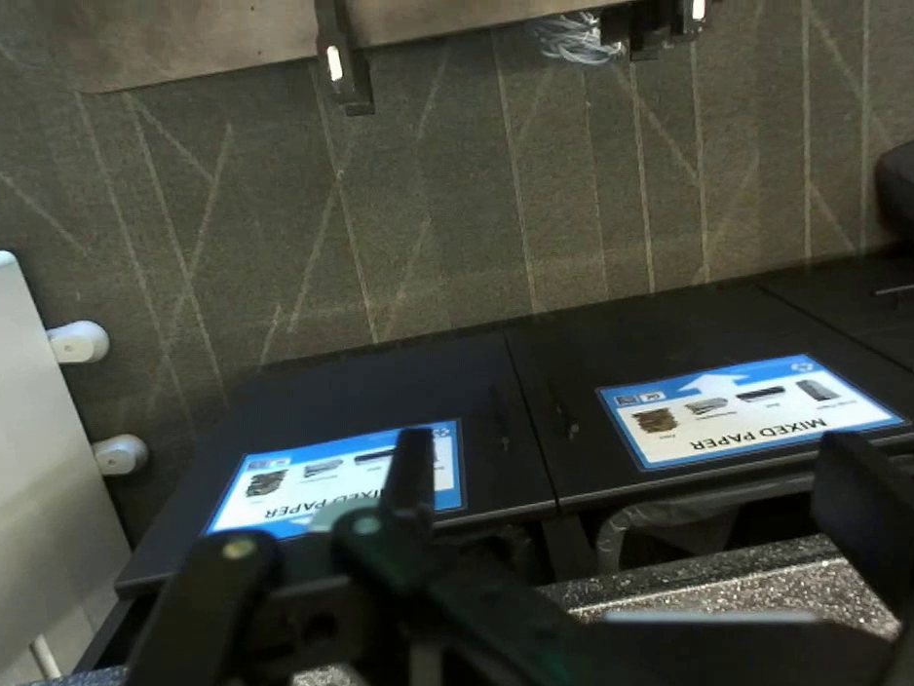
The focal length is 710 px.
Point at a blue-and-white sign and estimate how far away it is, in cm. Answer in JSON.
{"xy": [719, 412], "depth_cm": 81.6}
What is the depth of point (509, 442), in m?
0.840
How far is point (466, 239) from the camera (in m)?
1.267
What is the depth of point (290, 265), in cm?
126.1
